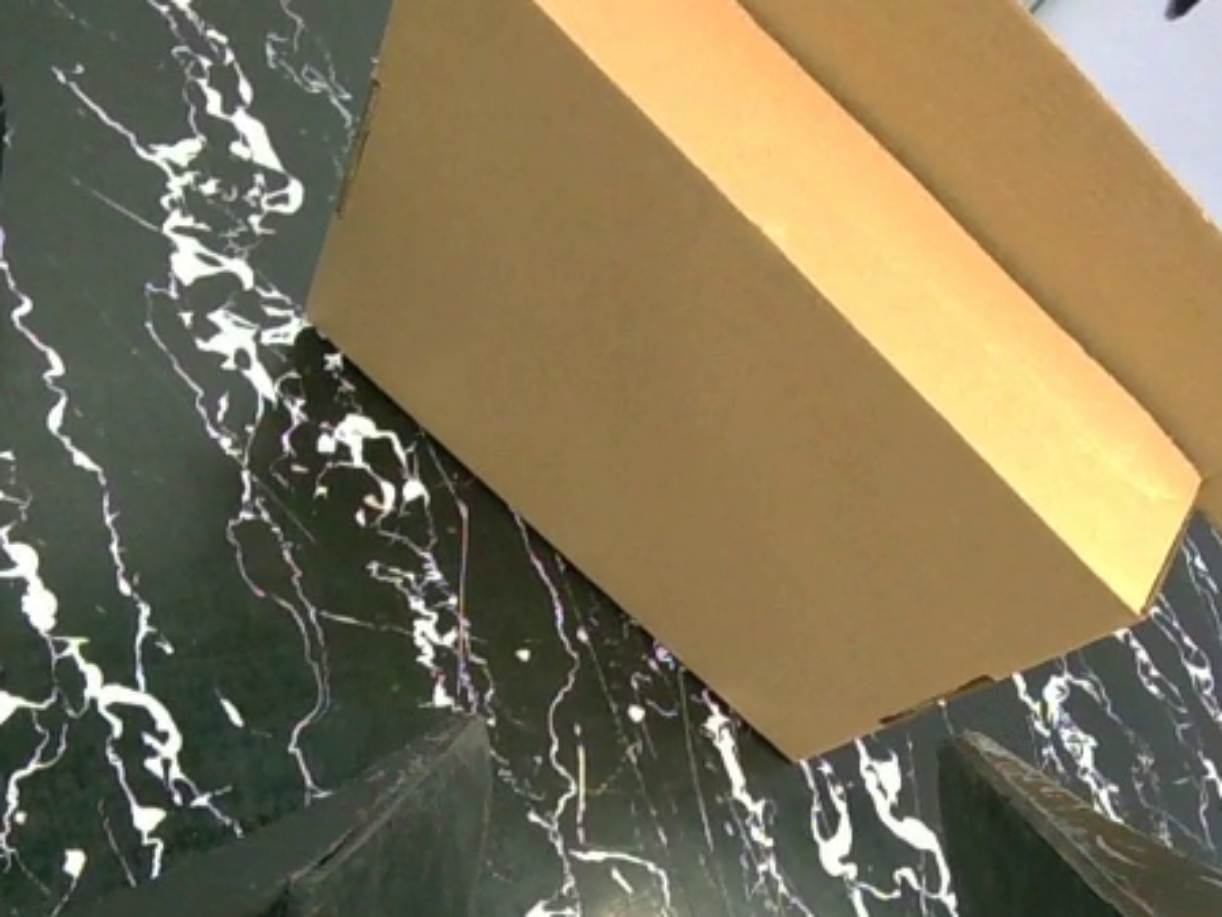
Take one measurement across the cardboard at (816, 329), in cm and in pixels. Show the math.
True size ≈ 23.4 cm
Endpoints: (587, 573), (1067, 64)
Apparent size = √((1067 − 587)² + (573 − 64)²) = 700 px
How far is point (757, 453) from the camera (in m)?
0.322
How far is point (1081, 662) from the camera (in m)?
0.576
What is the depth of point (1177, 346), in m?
0.299
